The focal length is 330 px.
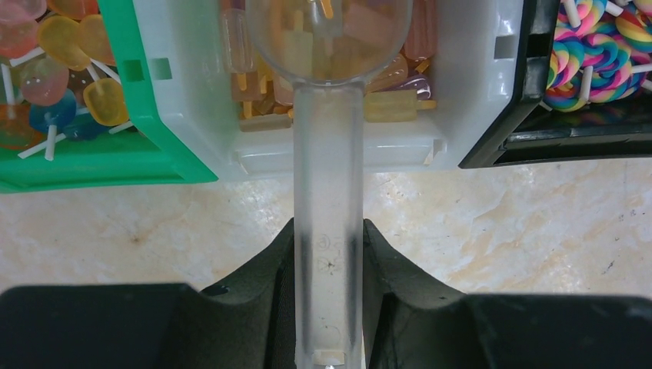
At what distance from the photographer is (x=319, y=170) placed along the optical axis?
0.118 metres

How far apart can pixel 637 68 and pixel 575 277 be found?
0.461 ft

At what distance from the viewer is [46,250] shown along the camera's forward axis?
0.737 feet

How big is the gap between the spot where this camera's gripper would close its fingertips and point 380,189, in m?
0.066

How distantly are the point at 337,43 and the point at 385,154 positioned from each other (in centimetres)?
5.9

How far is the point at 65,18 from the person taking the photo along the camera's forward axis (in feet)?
0.488

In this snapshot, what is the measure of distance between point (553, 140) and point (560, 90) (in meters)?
0.025

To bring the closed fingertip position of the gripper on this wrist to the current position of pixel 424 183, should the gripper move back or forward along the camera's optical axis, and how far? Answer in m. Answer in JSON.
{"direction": "forward", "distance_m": 0.055}

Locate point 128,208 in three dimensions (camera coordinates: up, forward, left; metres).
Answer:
(-0.016, 0.213, 0.131)

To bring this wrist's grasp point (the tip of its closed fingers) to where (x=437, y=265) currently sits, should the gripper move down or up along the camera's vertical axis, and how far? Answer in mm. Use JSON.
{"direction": "down", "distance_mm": 35}

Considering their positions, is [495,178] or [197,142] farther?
[495,178]

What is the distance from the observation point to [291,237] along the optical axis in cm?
12.1

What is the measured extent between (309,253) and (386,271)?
0.034 metres

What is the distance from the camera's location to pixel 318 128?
0.117m

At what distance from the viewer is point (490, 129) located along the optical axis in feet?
0.411

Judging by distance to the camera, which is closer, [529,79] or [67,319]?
[67,319]

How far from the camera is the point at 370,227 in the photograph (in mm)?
135

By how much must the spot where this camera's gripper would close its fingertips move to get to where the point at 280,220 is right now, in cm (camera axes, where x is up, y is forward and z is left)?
(-0.4, 6.5, 3.3)

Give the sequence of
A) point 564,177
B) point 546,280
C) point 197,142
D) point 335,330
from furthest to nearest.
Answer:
1. point 546,280
2. point 564,177
3. point 197,142
4. point 335,330

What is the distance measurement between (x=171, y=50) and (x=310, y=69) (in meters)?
0.045

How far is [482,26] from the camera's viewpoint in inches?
4.35

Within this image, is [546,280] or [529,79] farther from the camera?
[546,280]

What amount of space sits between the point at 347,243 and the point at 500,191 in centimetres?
13.5

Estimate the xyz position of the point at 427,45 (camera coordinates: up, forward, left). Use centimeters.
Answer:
(6.5, 15.6, -4.5)

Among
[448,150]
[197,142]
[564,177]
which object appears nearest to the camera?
[197,142]

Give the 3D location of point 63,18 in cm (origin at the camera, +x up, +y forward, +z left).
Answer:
(7.5, 14.8, 12.1)

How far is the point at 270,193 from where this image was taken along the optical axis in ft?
0.682
